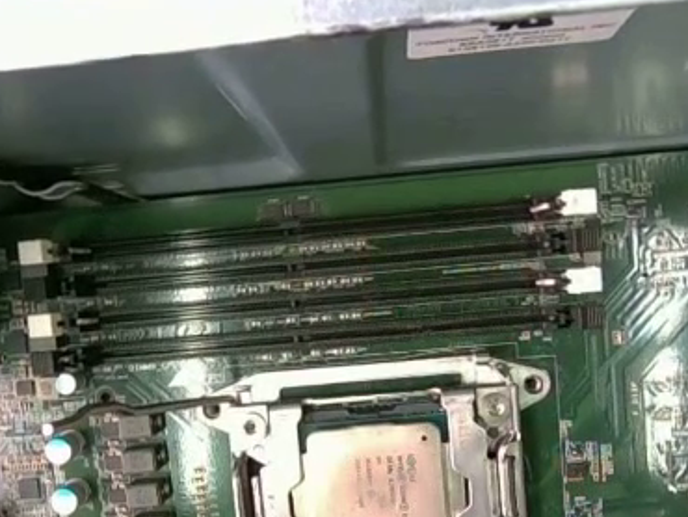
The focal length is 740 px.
How far does the camera sit from the cpu cover near [489, 488]?
around 20.2 centimeters
Tell me how far into the scene the green board near [657, 432] sits, measured from the camera.
around 20.7 centimeters
I need to know: is the spot at pixel [380, 116] over 20 centimeters from the camera? Write 1 for yes and 0 for no.
0
Camera-to-spot at pixel [90, 421] range?
around 21.7 centimeters
Estimate how far the green board near [657, 432] lies from the spot at pixel [274, 318] in the physical scene.
around 11.6 centimeters
